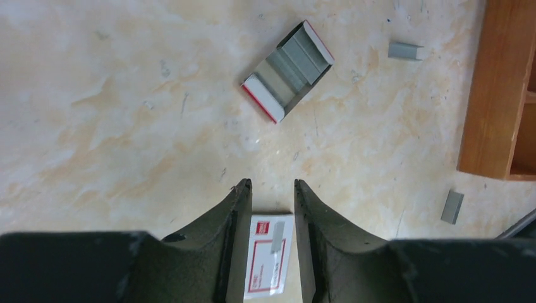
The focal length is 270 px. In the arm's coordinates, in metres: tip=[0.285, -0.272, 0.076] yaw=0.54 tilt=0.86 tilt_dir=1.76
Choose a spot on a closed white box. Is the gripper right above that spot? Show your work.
Closed white box: pixel (268, 259)
Where the gripper would land: (241, 171)
Offset right in the image ≈ 0.021 m
Offset up in the image ≈ -0.071 m
Image right, in the arm's axes = (cos(yaw), sin(yaw)) = (cos(0.54), sin(0.54)) = (0.858, 0.514)
Image up, in the arm's axes = (-sin(yaw), cos(yaw)) = (-0.514, 0.858)
Move = offset right · image right + offset up · image up = 0.021 · (0.858, 0.514) + (-0.071) · (-0.514, 0.858) = (0.055, -0.050) m
Target = tip + move = (0.285, -0.272) + (0.055, -0.050) = (0.340, -0.322) m
Length of the move = √(0.055² + (-0.050)²) = 0.074 m
Lined up (within 0.02 m)? 0.074 ≥ 0.02, so no
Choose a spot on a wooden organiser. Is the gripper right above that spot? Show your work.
Wooden organiser: pixel (499, 95)
Where the gripper would land: (241, 171)
Offset right in the image ≈ 0.264 m
Offset up in the image ≈ 0.069 m
Image right, in the arm's axes = (cos(yaw), sin(yaw)) = (cos(0.54), sin(0.54)) = (0.858, 0.514)
Image up, in the arm's axes = (-sin(yaw), cos(yaw)) = (-0.514, 0.858)
Move = offset right · image right + offset up · image up = 0.264 · (0.858, 0.514) + 0.069 · (-0.514, 0.858) = (0.191, 0.195) m
Target = tip + move = (0.285, -0.272) + (0.191, 0.195) = (0.476, -0.077) m
Length of the move = √(0.191² + 0.195²) = 0.273 m
Lined up (within 0.02 m)? 0.273 ≥ 0.02, so no
